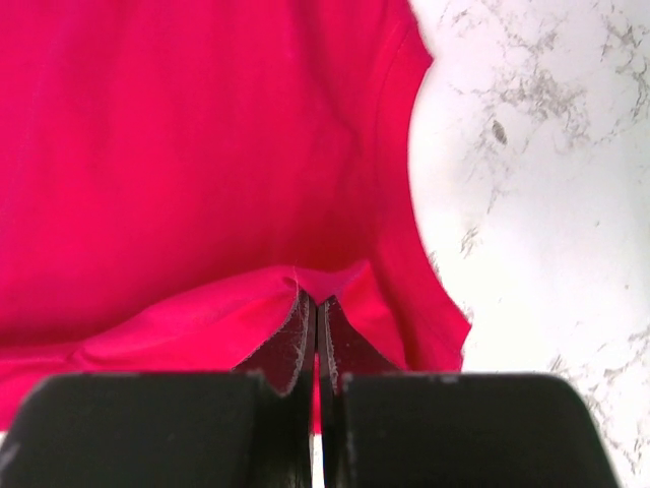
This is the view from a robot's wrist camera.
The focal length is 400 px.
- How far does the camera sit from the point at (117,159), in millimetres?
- roughly 246 mm
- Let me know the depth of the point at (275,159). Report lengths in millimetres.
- roughly 231 mm
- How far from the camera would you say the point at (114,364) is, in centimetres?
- roughly 25.4 cm
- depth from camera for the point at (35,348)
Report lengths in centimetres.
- roughly 27.3 cm
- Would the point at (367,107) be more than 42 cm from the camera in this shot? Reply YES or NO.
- NO
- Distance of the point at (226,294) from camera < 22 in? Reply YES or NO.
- YES
